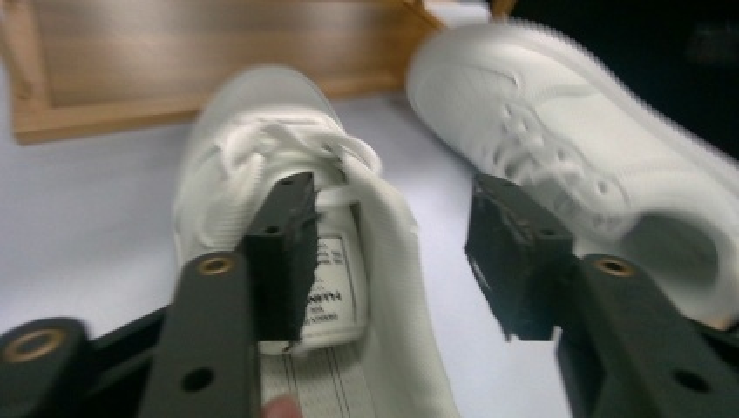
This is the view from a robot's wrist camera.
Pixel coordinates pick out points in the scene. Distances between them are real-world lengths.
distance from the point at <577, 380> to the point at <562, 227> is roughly 3 cm
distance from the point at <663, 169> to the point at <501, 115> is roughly 10 cm
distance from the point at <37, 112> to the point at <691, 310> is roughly 44 cm
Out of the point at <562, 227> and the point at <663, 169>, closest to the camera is the point at <562, 227>.
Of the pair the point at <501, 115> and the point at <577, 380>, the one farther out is the point at <501, 115>.
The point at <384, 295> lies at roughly 14 cm from the camera.
